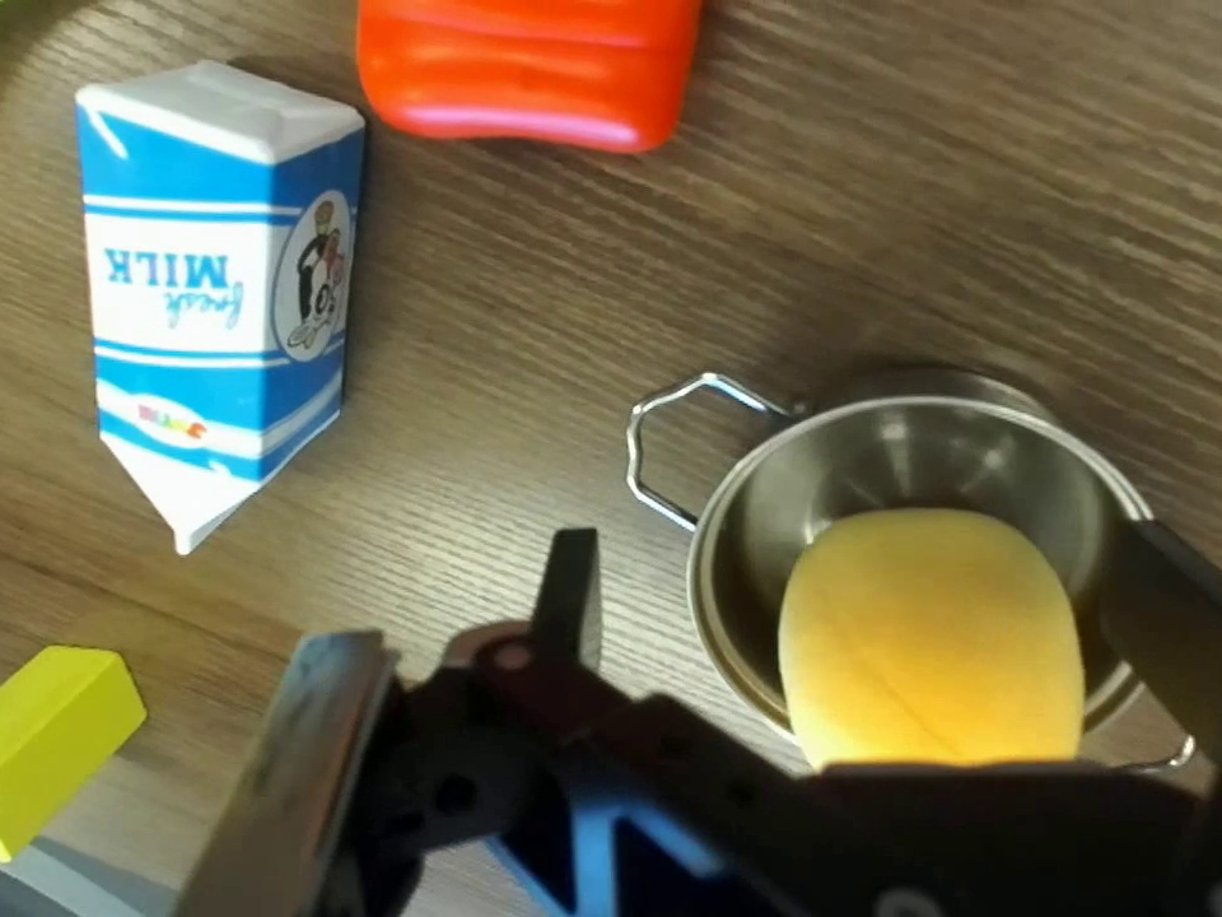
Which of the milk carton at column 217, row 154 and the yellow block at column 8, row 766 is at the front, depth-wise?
I'd say the milk carton.
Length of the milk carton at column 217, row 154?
It's 9.3 centimetres long.
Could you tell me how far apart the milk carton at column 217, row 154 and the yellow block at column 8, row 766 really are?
The distance is about 21.0 centimetres.
